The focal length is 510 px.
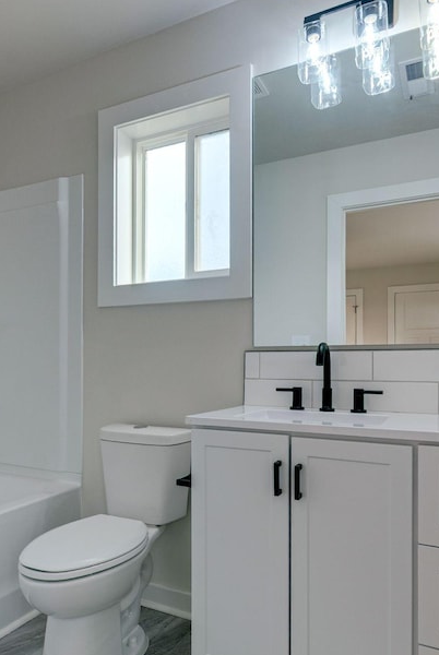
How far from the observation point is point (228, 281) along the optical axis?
2.09 m

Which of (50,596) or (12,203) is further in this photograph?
(12,203)

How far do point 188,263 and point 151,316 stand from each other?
0.29 metres

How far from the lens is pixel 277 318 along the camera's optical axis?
1996mm

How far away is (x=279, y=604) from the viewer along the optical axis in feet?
4.65

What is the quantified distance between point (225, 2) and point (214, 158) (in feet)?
2.00

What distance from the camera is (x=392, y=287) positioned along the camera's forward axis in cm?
177

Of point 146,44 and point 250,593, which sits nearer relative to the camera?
point 250,593

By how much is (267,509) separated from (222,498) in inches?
5.9

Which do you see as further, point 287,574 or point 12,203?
point 12,203

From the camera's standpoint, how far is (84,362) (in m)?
2.46

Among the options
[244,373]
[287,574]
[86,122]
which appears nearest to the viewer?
[287,574]

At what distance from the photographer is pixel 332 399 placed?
1854 mm

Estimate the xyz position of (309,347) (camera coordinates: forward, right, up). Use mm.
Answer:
(1909, 335, -77)

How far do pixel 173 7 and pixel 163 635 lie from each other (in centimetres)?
258

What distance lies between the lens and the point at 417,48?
71.7 inches

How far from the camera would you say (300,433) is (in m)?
1.42

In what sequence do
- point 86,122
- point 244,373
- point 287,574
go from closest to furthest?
point 287,574 < point 244,373 < point 86,122

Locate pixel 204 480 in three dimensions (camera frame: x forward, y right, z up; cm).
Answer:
(156, -5, -48)

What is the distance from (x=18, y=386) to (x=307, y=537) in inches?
72.5

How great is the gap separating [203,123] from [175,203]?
0.37 meters

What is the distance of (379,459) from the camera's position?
1.30m

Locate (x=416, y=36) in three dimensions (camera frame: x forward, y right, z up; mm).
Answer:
(1814, 679, 1002)
